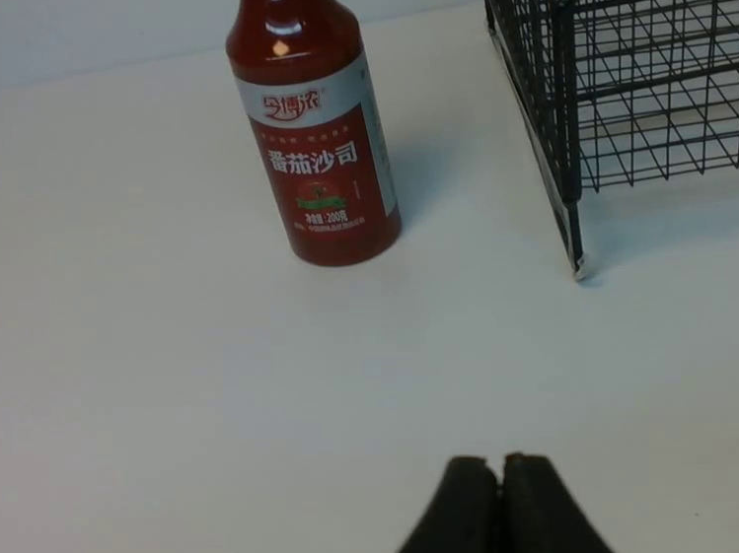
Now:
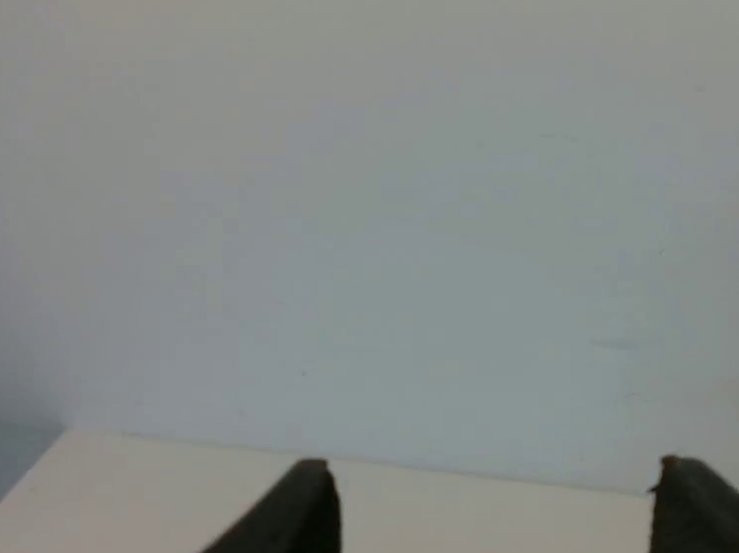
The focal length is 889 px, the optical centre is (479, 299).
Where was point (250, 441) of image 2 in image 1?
[28, 69]
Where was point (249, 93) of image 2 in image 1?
out of view
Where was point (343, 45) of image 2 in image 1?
out of view
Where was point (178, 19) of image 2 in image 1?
out of view
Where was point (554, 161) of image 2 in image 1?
out of view
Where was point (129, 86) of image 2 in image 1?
out of view
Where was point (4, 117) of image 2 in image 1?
out of view
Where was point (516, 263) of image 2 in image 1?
out of view
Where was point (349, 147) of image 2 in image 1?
out of view
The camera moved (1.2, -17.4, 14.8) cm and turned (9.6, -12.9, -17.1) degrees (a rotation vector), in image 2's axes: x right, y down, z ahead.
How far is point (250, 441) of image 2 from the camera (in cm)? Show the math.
In image 1: (28, 69)
Lens distortion: small
With the camera's turn undone = (28, 69) rotated by (-9.6, 12.9, 17.1) degrees = (321, 152)
Disparity in y = 152 - 441 = -289 px
Pixels from centre = 152 - 299 = -147 px
Depth = (focal length * move down - pixels from centre * move ahead) / disparity = (889 * (-17.4) - (-147) * 14.8) / (-289) = (-15468.6 - (-2175.6)) / (-289) = -13293 / (-289) = 46.0 cm
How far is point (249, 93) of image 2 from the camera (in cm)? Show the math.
In image 1: out of view, so can't triangulate
Depth ≈ 35.2 cm
